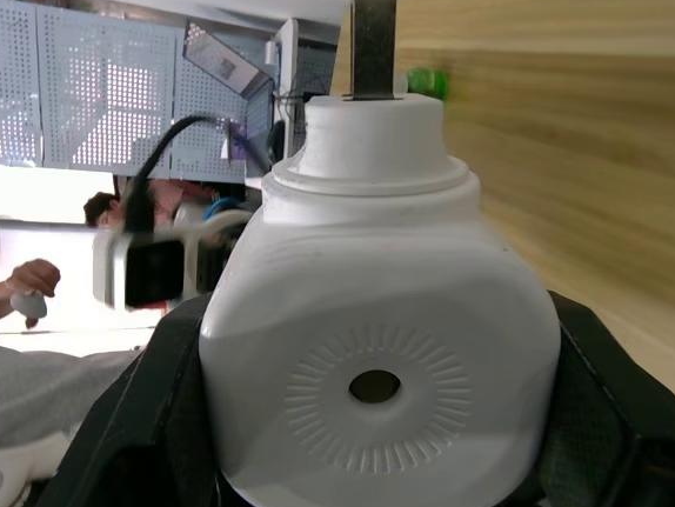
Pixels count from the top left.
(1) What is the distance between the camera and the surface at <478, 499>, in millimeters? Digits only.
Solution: 80
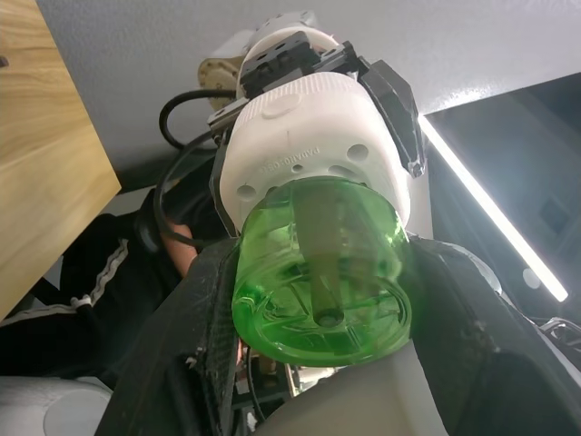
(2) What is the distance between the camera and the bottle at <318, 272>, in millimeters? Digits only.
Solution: 71
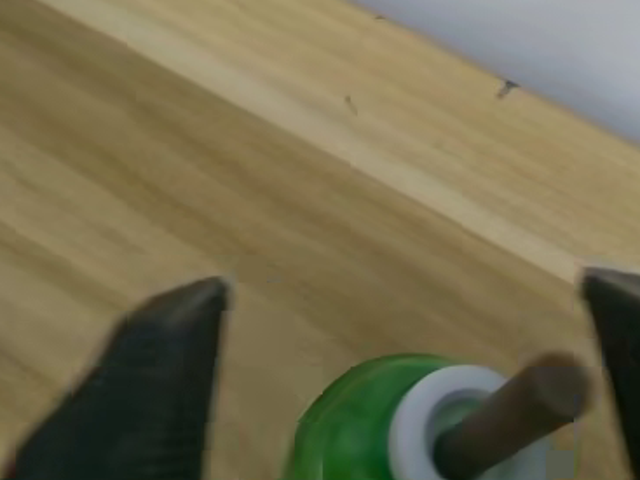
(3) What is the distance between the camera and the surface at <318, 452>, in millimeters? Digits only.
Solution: 99
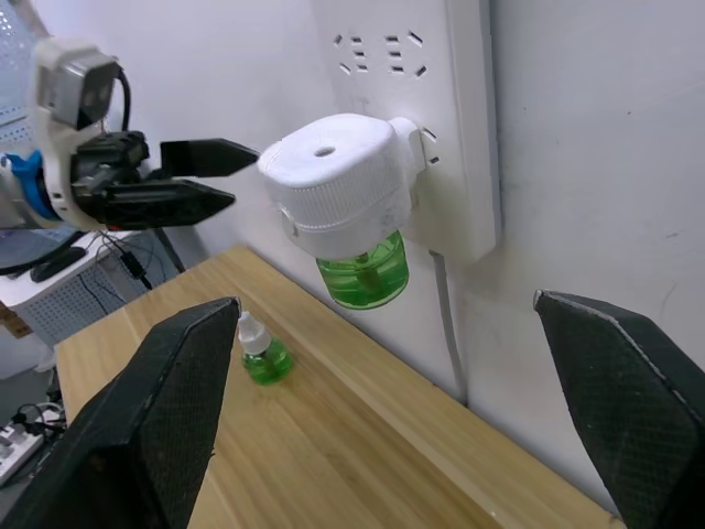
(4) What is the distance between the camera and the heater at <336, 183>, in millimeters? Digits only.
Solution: 165
